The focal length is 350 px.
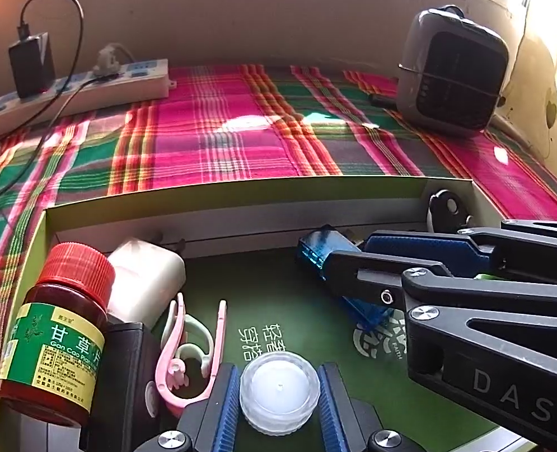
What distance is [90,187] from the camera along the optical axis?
20.4cm

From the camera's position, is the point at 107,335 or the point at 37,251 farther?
the point at 37,251

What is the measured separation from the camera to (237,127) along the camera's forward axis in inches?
10.99

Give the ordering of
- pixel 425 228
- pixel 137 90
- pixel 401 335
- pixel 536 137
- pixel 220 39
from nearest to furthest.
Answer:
pixel 401 335
pixel 425 228
pixel 137 90
pixel 220 39
pixel 536 137

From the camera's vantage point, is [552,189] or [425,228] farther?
[552,189]

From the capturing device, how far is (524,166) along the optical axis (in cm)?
33.9

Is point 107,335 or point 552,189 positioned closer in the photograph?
point 107,335

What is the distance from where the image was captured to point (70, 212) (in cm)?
14.0

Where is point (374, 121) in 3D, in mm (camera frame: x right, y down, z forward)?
(96, -108, 330)

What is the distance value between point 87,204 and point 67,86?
24.0 centimetres

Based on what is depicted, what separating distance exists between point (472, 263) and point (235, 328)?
0.100 metres

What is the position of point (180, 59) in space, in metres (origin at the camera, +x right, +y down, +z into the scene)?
(-0.136, -0.244, 0.441)

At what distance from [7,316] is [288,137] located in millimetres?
232

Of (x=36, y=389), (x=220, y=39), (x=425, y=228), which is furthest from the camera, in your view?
(x=220, y=39)

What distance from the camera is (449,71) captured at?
29.5 cm

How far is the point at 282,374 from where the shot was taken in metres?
0.106

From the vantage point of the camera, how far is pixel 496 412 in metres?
0.055

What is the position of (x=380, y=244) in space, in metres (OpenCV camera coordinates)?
(0.046, 0.008, 0.152)

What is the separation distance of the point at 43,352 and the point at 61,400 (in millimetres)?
14

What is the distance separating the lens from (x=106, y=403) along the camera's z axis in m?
0.085

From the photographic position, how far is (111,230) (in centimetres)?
15.2

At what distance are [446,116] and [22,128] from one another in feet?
1.441
